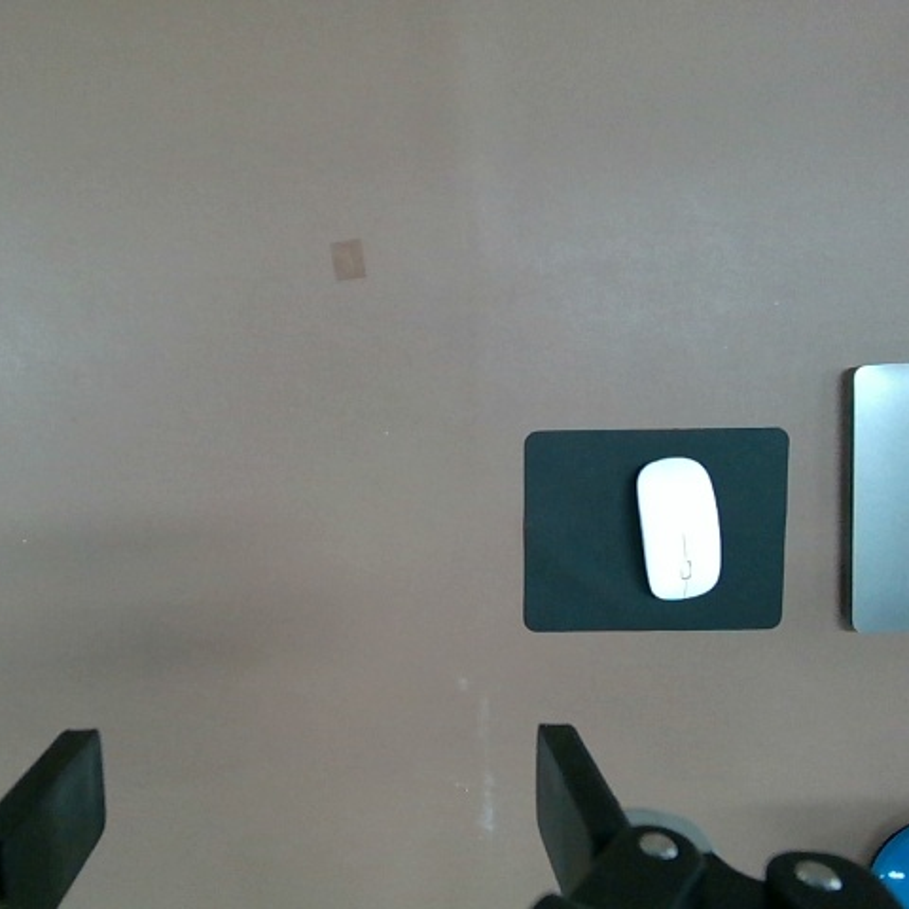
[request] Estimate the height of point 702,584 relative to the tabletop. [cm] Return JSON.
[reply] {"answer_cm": 2}
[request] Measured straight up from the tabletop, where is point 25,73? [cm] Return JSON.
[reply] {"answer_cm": 0}
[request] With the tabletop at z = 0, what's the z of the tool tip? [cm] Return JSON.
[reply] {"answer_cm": 42}
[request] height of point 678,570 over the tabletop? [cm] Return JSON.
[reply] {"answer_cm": 2}
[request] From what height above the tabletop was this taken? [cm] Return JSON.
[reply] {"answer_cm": 58}
